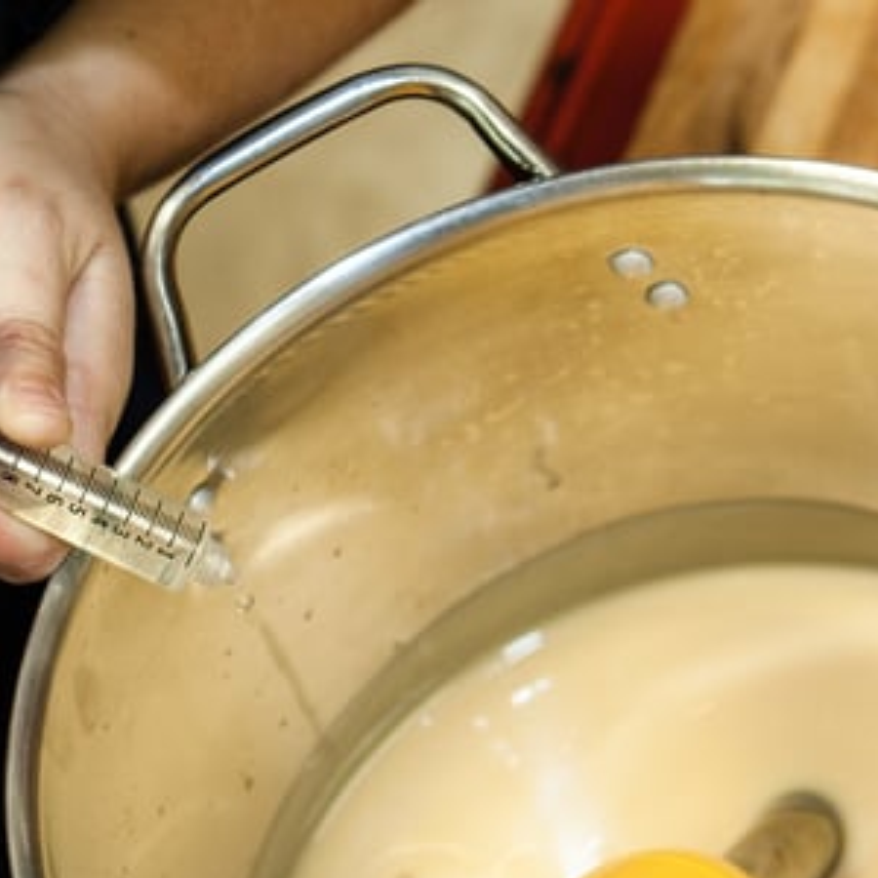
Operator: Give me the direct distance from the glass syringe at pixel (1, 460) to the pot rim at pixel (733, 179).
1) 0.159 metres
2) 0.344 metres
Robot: 1)
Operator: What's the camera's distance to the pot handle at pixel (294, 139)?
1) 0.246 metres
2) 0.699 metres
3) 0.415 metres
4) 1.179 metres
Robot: 2)
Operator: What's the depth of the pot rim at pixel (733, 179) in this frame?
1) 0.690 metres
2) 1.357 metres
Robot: 1)
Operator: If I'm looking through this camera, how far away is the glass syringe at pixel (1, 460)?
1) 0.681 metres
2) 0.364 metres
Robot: 1)
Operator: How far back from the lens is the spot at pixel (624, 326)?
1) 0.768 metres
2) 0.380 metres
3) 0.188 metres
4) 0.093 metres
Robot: 1)
